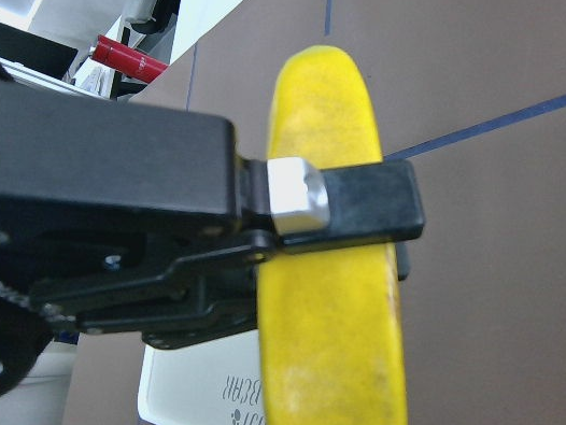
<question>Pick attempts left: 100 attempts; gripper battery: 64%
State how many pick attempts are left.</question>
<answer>There are 100 attempts left.</answer>
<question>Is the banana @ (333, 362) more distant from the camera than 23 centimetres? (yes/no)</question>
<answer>No.</answer>
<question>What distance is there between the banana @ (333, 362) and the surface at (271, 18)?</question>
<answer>They're about 74.1 centimetres apart.</answer>
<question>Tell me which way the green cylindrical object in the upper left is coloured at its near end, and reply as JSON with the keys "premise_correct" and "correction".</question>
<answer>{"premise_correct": false, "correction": "The cylindrical object in the upper left is red, not green."}</answer>
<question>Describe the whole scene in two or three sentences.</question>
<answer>A black mechanical gripper reaches in from the left and holds a long, rounded yellow object that looks like a banana. Beneath it is a brownish surface marked with thin blue lines, with a white item bearing dark lettering near the bottom. A red cylindrical object and some dark items are in the upper left.</answer>
